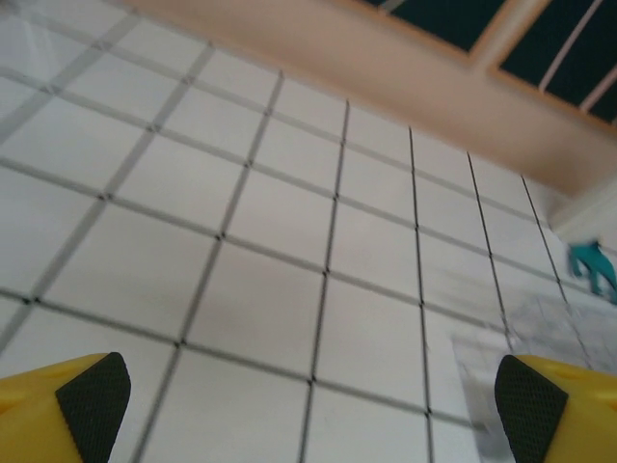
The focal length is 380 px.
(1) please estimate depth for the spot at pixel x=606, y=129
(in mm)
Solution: 548 millimeters
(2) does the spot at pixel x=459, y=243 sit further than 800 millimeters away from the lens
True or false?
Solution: False
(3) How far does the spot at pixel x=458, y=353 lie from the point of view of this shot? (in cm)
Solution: 34.5 centimeters
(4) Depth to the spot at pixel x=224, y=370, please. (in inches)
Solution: 10.5 inches
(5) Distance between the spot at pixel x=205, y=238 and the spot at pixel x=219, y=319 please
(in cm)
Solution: 7.4 centimeters
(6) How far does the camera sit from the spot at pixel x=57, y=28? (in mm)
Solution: 419 millimeters
